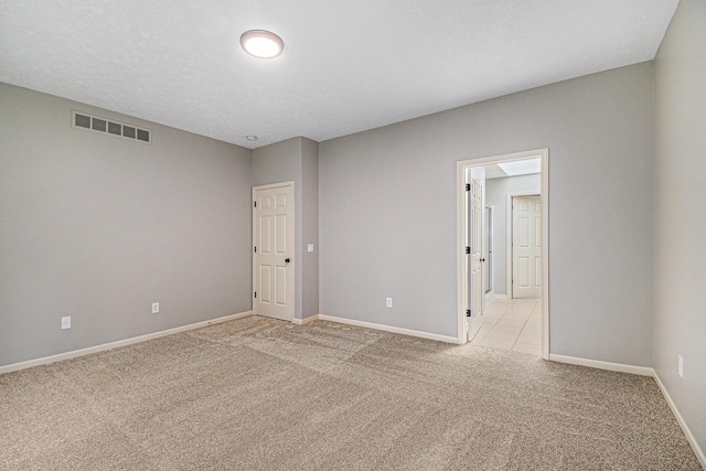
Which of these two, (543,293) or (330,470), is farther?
(543,293)

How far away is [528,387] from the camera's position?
8.77ft

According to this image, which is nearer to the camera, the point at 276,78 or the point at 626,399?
the point at 626,399

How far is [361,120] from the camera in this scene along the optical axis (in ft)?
13.7

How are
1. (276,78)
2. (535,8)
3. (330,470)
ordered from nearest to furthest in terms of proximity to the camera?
(330,470), (535,8), (276,78)

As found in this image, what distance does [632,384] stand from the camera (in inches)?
105

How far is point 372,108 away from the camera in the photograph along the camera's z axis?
3787 mm

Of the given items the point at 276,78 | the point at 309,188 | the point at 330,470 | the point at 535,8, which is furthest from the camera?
the point at 309,188

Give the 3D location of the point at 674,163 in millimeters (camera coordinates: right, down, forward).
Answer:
(2219, -495, 2293)

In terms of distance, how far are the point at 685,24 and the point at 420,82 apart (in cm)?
180

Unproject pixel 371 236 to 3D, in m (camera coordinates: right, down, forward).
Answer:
(0.25, 0.01, 4.50)

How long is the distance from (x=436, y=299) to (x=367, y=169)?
1.92m

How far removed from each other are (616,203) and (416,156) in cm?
205

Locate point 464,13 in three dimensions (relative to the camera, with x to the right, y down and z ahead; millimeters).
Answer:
(748, -1480, 2219)

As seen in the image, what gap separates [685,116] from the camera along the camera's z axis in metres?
2.09

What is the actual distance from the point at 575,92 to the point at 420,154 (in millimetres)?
1608

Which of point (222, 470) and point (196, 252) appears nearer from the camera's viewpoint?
point (222, 470)

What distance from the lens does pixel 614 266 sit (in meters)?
2.93

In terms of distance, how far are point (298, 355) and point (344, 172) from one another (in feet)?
8.36

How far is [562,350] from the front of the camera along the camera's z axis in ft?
10.4

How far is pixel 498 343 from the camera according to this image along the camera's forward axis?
3830mm

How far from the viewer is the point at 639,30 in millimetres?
2396

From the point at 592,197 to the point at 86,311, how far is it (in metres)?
5.21
